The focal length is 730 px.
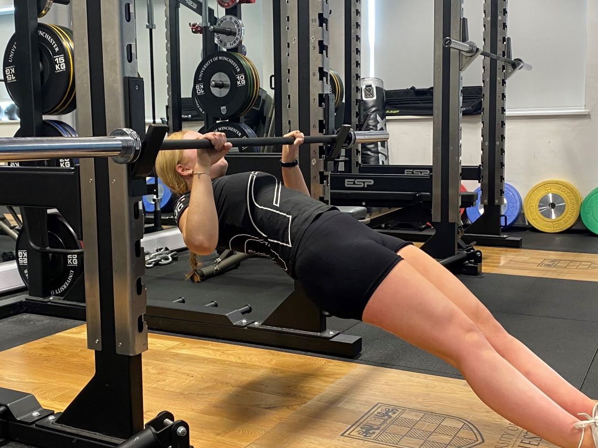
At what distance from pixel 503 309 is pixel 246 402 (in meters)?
1.75

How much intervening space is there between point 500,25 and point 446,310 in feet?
13.9

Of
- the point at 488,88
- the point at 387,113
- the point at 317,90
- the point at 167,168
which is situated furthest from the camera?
the point at 387,113

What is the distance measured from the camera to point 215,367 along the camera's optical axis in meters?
2.70

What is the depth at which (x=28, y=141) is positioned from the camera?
1.38 metres

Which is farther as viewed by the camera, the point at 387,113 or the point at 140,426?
the point at 387,113

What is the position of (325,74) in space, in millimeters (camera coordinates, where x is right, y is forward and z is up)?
(110, 3016, 619)

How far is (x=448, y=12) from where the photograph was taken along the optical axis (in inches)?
173

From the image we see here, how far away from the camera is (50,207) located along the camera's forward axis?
194 centimetres

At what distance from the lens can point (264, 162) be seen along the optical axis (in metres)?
3.06

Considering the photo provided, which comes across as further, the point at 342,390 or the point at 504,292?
the point at 504,292

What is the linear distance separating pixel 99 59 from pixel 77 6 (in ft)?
0.51

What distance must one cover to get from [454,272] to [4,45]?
660 centimetres

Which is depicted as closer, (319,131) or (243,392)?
(243,392)

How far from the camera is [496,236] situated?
5.66 meters

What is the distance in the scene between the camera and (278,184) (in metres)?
2.15

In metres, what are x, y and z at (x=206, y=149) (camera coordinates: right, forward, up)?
(-0.26, 2.00, 0.20)

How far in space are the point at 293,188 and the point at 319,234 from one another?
0.56 meters

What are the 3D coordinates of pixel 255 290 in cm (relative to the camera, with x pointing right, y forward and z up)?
(-24, 408, -37)

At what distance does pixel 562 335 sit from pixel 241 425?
5.29ft

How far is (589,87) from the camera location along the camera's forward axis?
637 centimetres

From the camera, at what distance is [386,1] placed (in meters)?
7.25

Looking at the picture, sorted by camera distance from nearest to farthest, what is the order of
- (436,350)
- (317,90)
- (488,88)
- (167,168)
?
(436,350) < (167,168) < (317,90) < (488,88)
